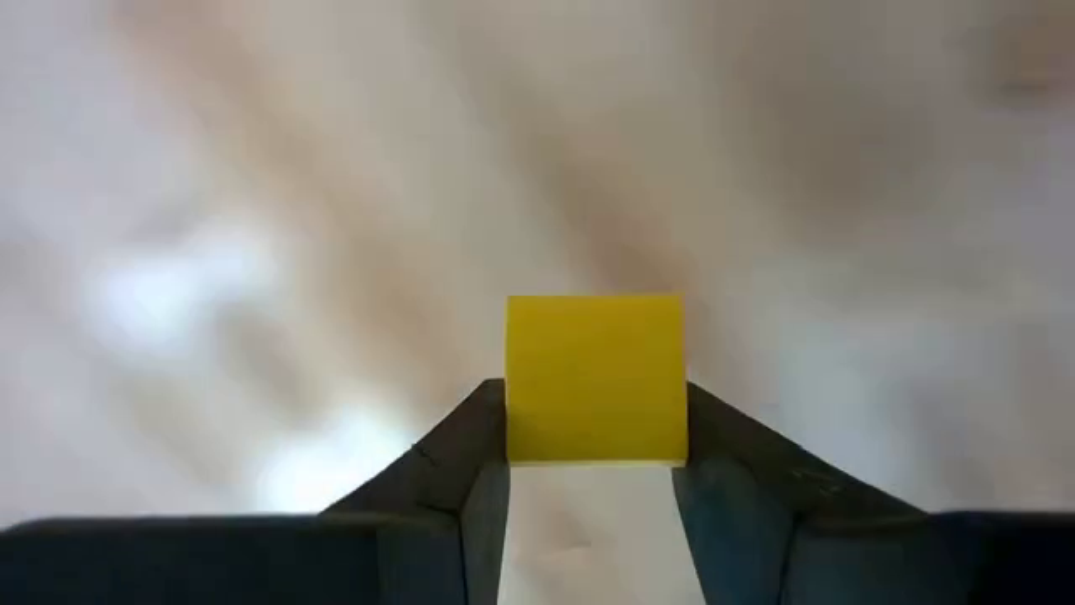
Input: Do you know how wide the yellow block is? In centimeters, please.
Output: 2.9
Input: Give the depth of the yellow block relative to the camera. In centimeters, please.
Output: 8.8
